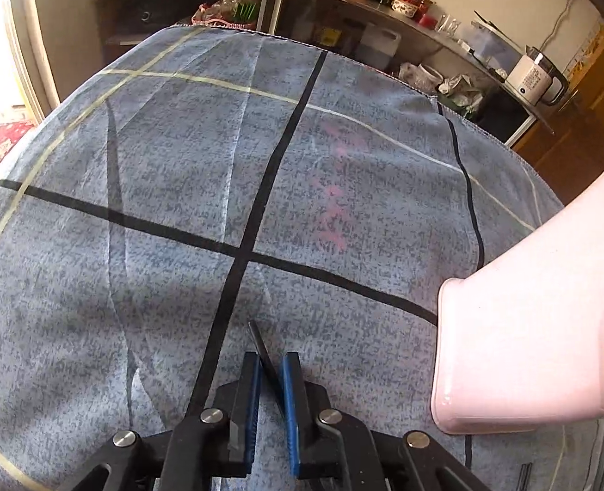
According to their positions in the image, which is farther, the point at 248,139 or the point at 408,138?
the point at 408,138

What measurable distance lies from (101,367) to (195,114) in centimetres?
17.4

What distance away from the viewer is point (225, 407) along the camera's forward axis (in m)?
0.079

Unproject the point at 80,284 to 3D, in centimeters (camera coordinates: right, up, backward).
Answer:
(-10.7, -1.5, -10.7)

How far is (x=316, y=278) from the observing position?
14.2 cm

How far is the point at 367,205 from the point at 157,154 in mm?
135

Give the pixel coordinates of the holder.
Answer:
[546, 316]

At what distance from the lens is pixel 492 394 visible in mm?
98

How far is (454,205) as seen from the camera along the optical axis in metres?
0.208

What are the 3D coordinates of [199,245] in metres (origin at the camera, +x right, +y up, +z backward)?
(-0.050, 0.001, -0.134)

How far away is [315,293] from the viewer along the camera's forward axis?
0.138m

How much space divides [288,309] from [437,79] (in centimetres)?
139.2

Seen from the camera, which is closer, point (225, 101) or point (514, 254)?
point (514, 254)

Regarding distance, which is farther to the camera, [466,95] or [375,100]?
[466,95]

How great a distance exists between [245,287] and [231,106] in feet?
0.479

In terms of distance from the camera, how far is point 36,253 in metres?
0.105

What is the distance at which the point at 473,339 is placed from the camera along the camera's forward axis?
12.7 centimetres

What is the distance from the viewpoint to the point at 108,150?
0.487 ft

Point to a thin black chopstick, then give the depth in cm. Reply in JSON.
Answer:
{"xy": [261, 343], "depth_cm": 12.0}
